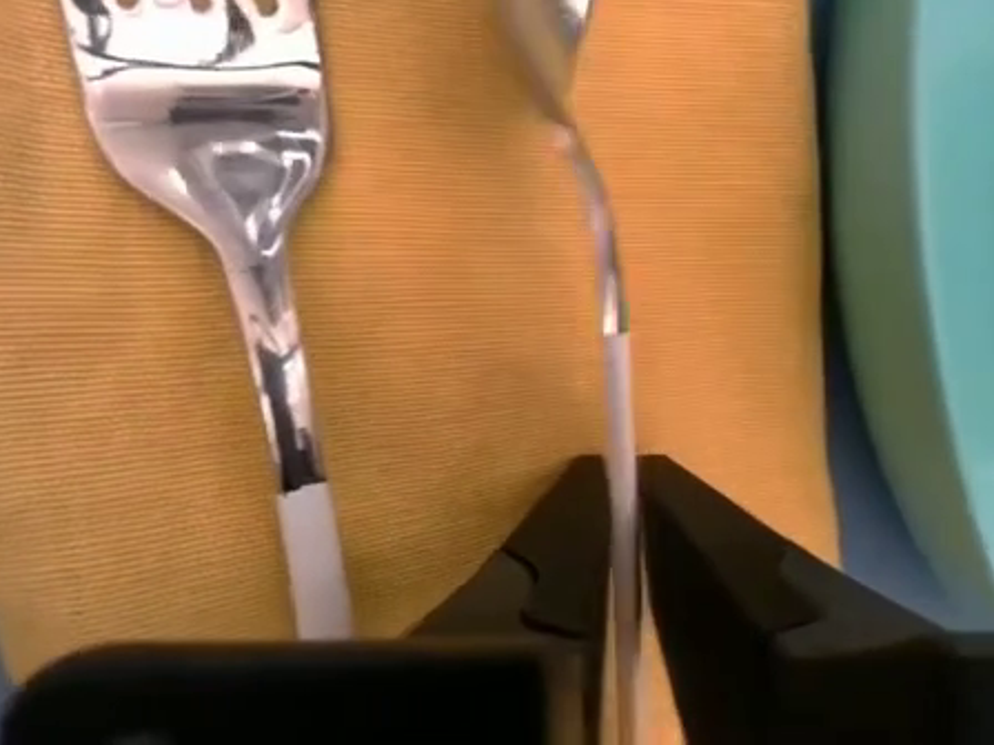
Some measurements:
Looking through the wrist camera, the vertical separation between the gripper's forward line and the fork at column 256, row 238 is 4 centimeters up.
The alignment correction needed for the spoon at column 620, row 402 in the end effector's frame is 0 centimeters to the right and 1 centimeter up.
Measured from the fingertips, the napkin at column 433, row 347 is 3 centimeters away.
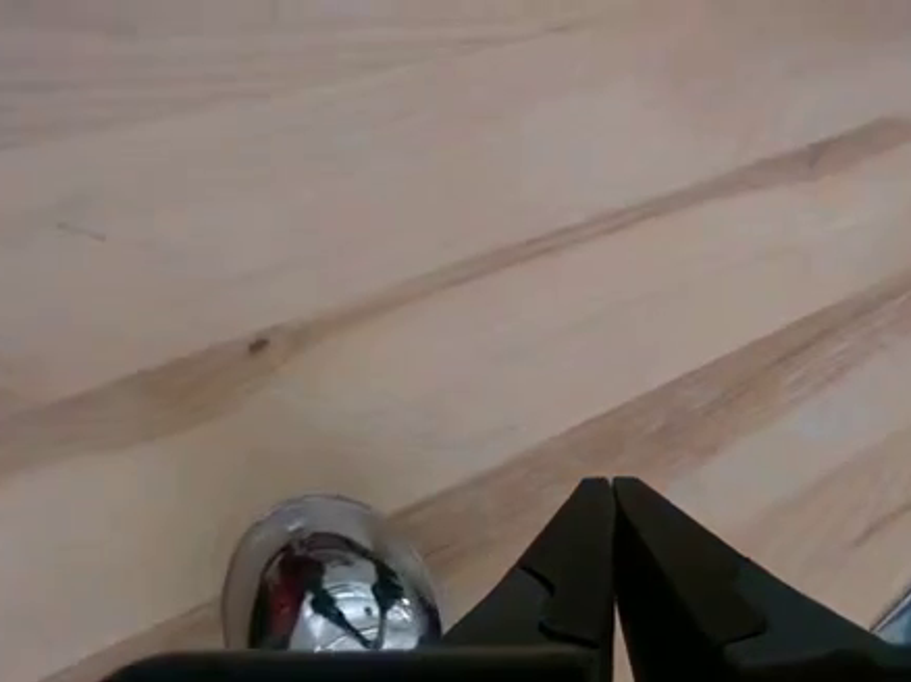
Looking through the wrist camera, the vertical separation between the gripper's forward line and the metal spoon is 2 centimeters down.
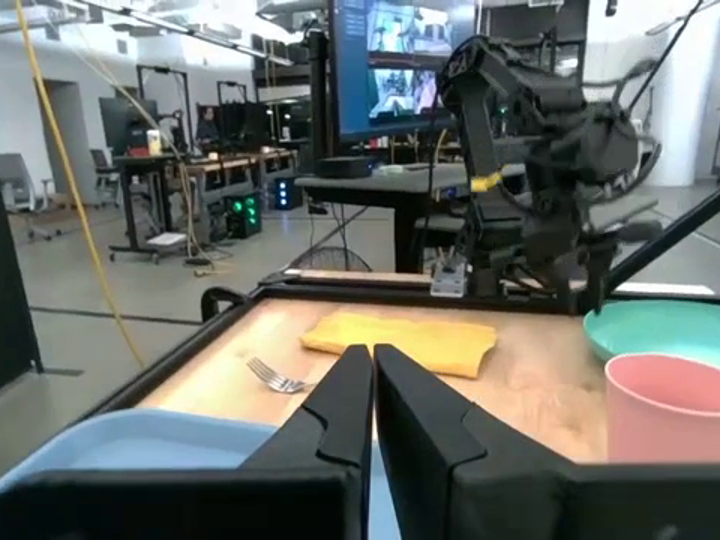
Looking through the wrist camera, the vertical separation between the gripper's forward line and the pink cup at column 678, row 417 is 12 centimeters down.
